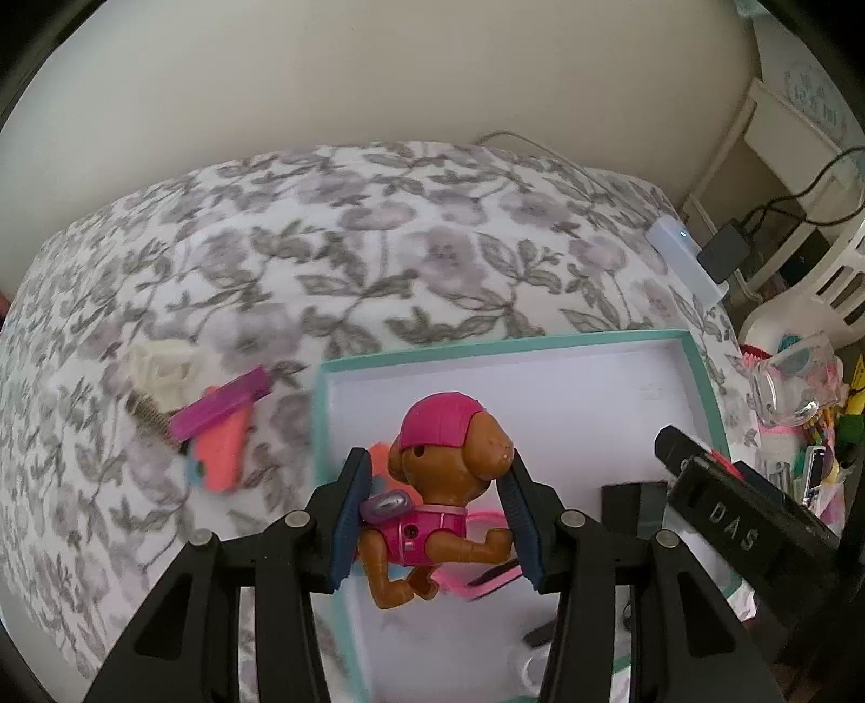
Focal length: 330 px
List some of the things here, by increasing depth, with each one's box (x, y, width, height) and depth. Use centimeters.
- pink plastic object: [360, 489, 55, 36], 9.3 cm
- pink plastic object: [371, 505, 96, 61], 9.5 cm
- pink plastic object: [399, 392, 86, 60], 9.7 cm
- pink plastic object: [432, 511, 90, 89], 16.7 cm
- coral plastic object: [368, 442, 55, 64], 17.3 cm
- coral plastic object: [192, 402, 60, 90], 17.6 cm
- pink plastic object: [170, 366, 102, 76], 18.2 cm
- cream plastic object: [128, 340, 74, 72], 19.6 cm
- white tray: [314, 330, 425, 373], 21.6 cm
- white power adapter: [646, 215, 83, 94], 27.6 cm

